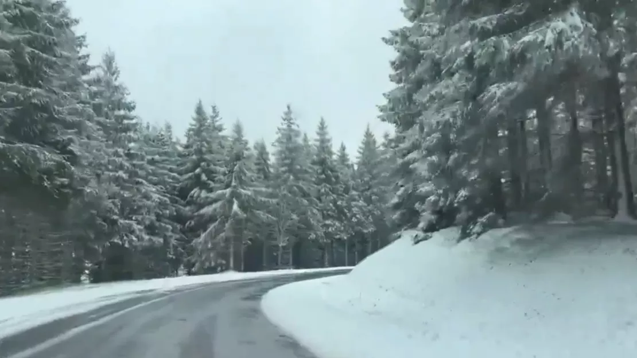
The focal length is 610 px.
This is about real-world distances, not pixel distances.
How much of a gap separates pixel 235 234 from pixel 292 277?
495 inches

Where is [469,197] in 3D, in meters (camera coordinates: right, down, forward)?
(4.47, 0.54, 18.14)

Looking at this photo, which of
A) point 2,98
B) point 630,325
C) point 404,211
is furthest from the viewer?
point 404,211

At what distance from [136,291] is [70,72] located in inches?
426

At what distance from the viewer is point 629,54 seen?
47.1ft

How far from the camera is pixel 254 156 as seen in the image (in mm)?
57250

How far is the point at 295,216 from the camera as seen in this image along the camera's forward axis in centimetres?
5756

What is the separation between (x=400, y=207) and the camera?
28.6 m

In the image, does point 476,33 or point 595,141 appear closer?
point 476,33

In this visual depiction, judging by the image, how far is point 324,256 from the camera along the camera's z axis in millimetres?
68250

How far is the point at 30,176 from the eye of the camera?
23.1 m

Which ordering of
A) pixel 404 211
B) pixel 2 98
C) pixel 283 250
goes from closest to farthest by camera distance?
1. pixel 2 98
2. pixel 404 211
3. pixel 283 250

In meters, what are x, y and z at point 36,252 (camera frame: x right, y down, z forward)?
(-13.00, 3.37, 28.16)

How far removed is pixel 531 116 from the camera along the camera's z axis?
1647 cm

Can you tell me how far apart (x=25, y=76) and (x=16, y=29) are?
1.79 metres

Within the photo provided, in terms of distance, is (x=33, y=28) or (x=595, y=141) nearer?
(x=595, y=141)

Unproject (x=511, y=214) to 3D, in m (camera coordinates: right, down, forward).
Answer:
(5.66, 1.04, 17.97)

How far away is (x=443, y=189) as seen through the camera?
17969 mm

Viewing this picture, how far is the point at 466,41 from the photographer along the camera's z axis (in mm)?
14602

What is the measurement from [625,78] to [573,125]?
1.68m

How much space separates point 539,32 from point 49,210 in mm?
21939

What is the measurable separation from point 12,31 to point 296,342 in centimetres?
1838

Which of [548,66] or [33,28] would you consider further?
[33,28]
